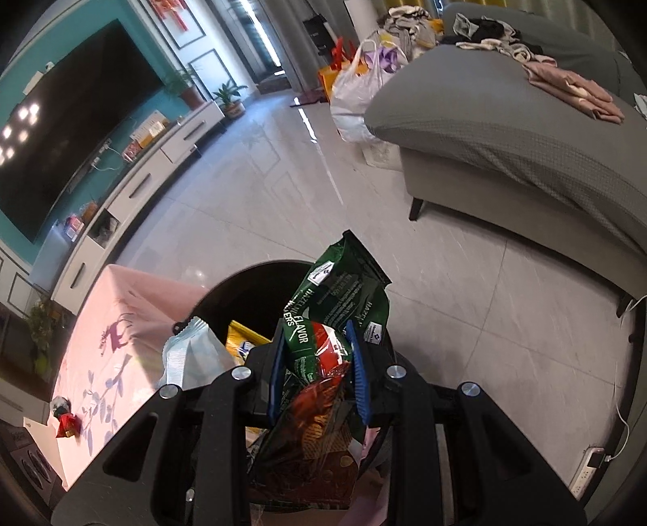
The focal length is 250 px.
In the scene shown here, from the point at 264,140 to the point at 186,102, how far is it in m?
1.051

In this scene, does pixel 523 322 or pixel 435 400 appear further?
pixel 523 322

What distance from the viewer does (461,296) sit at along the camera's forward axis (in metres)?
0.547

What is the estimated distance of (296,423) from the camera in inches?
3.14

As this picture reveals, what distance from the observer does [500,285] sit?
516 mm

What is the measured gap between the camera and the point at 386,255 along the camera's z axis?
68.8 centimetres

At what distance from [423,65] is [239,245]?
0.885 m

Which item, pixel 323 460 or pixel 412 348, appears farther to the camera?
pixel 412 348

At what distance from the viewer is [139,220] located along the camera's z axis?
152.8cm

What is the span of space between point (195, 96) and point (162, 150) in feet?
2.020

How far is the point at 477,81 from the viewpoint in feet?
1.110

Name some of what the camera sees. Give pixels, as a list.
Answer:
- small red wrapper [67, 425]

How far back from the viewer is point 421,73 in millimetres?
434

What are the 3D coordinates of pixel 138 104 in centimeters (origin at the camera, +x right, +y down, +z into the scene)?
(-147.7, -128.1, 128.4)

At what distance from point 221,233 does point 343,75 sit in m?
0.793

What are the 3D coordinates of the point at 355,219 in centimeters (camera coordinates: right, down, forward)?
(11.2, -14.3, 80.0)

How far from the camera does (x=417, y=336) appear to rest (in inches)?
21.27

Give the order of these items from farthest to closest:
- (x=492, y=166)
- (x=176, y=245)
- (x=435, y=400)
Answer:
1. (x=176, y=245)
2. (x=492, y=166)
3. (x=435, y=400)
